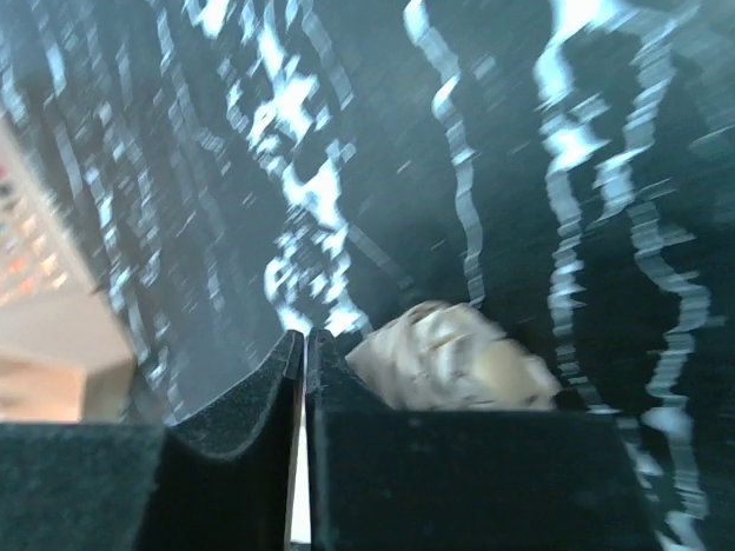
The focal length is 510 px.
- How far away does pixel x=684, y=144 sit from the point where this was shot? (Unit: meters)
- Approximately 0.106 m.
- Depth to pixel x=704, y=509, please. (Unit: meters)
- About 0.127 m.
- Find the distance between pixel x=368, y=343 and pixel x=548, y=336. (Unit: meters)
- Estimated: 0.052 m.
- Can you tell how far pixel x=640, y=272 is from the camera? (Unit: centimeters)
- Close to 12.0 cm.
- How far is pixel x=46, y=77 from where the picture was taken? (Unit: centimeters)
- Close to 32.9 cm.
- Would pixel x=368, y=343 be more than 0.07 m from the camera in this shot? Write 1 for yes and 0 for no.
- 1
